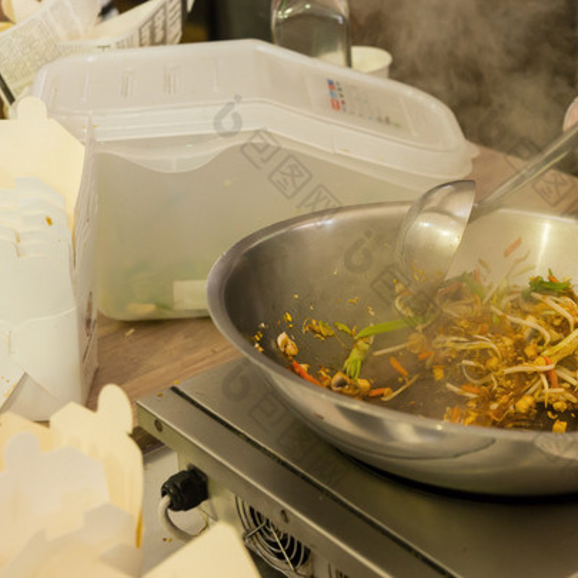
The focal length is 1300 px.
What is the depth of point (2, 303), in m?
0.918
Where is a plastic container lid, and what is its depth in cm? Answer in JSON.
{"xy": [254, 104], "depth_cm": 105.1}
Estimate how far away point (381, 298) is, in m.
0.978
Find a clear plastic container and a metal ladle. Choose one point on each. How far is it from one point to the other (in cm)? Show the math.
Clear plastic container: at (234, 156), depth ≈ 105.1 cm
Metal ladle: at (458, 209), depth ≈ 98.0 cm
Difference in the image plane ≈ 18.5 cm
Depth difference = 105.1 − 98.0 = 7.1 cm
Distance = √(difference in the image plane² + depth difference²) = √(18.5² + 7.1²) = 19.8 cm
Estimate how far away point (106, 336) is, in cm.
110.0
